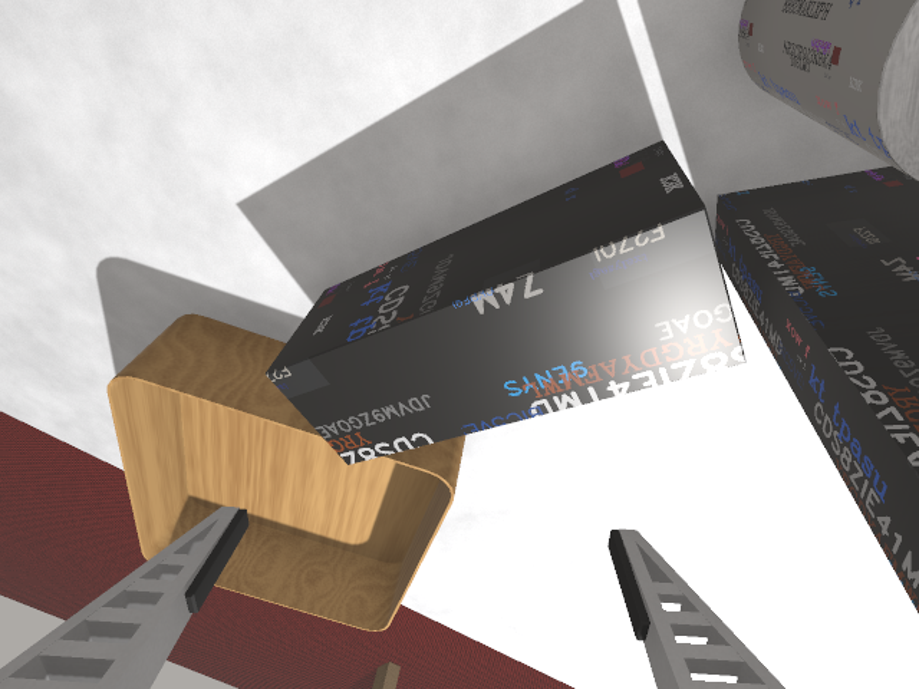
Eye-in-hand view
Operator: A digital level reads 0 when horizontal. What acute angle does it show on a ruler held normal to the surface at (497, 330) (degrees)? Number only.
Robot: 90
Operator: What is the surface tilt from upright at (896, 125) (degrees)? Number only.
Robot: 45
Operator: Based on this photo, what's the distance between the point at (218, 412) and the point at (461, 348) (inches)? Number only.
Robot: 11
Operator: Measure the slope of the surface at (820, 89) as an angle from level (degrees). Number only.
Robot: 90
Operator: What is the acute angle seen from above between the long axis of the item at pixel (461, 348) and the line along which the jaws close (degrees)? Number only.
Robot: 30
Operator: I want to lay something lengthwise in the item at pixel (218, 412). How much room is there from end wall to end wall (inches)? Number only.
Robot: 10
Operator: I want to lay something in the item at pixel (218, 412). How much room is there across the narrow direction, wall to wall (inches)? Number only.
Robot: 9
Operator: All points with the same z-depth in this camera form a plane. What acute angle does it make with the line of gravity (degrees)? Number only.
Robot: 52
